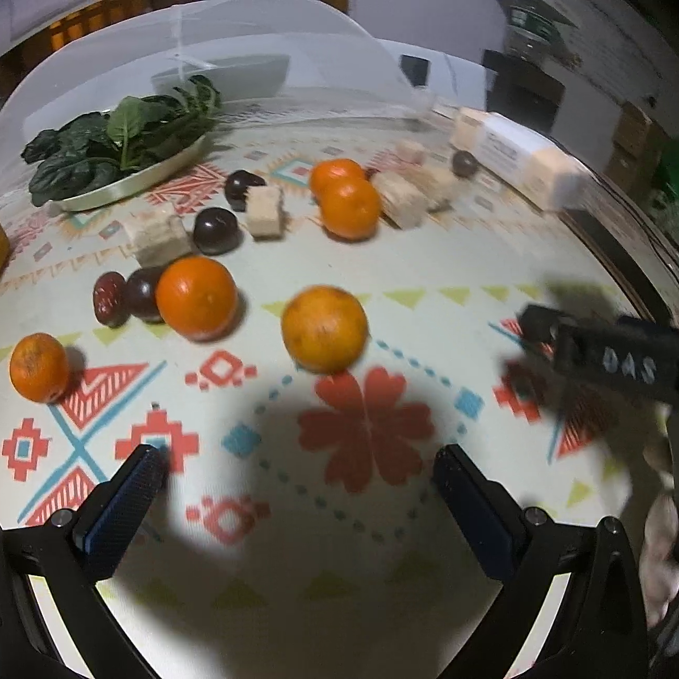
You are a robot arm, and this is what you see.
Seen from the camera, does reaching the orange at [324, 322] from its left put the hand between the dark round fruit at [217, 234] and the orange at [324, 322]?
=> yes
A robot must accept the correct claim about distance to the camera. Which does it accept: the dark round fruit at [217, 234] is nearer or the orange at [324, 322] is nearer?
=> the orange is nearer
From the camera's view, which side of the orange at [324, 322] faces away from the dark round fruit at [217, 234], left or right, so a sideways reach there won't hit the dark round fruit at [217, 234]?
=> right
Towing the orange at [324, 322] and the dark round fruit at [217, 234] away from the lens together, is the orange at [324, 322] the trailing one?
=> yes
